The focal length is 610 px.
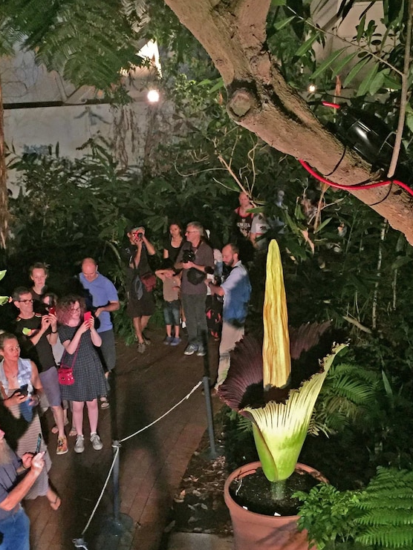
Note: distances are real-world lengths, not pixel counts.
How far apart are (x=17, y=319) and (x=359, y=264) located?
257 centimetres

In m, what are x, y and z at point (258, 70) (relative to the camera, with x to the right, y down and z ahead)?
(0.09, -0.34, 1.03)

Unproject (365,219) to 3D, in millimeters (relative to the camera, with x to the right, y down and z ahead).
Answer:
(1179, -412, 4558)

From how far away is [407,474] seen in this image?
2.88 meters

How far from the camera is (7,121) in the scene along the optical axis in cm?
853

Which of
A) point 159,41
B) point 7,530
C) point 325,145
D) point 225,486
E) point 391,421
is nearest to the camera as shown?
point 325,145

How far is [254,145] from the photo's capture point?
5.53 meters

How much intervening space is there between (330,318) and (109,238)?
3727mm

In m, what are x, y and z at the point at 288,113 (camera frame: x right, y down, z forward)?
(0.15, -0.29, 1.12)

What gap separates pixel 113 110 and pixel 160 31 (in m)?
6.76

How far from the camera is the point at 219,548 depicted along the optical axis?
3.52 metres

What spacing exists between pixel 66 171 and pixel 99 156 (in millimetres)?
549

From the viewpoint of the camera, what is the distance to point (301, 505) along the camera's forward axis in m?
3.19

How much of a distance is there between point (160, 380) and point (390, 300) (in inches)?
87.7

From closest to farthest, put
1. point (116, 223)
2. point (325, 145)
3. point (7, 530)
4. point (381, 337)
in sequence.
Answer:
point (325, 145) < point (7, 530) < point (381, 337) < point (116, 223)

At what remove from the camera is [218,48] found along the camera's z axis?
99 centimetres

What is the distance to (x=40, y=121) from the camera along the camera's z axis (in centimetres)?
853

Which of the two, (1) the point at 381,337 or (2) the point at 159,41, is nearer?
(2) the point at 159,41

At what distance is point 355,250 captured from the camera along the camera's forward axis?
5179mm

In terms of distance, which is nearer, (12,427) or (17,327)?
(12,427)

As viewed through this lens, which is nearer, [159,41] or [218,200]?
[159,41]

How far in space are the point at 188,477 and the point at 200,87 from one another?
3.97 metres

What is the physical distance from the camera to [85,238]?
25.2 feet
